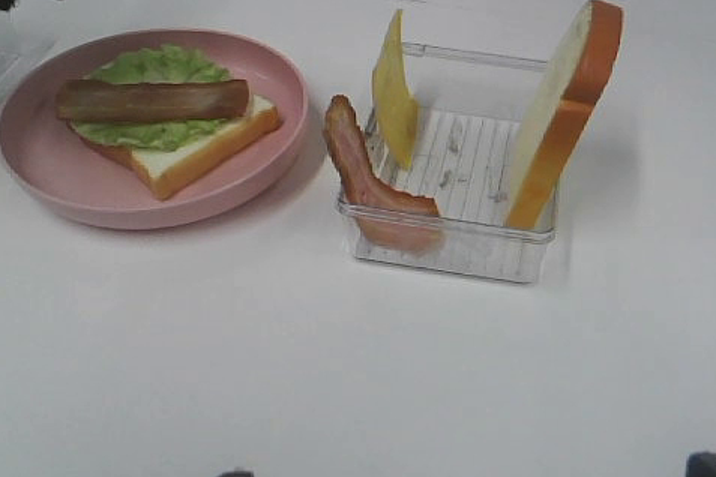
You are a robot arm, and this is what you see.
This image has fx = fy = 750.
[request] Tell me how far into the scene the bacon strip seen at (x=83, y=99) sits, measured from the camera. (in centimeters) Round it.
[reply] 52 cm
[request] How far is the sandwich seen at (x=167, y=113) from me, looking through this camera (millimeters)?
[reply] 517 mm
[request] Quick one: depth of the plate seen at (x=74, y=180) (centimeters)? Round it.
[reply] 50 cm
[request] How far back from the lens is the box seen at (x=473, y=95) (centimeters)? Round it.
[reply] 58 cm
